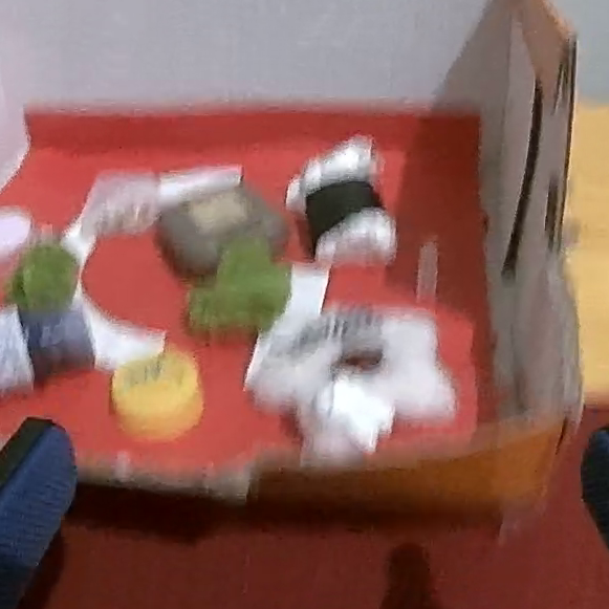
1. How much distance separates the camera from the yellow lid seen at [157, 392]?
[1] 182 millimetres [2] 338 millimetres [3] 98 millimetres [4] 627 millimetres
1
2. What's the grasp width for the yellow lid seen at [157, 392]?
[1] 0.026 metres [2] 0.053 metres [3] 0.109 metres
1
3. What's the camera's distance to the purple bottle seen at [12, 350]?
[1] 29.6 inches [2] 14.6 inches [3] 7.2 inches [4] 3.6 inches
3
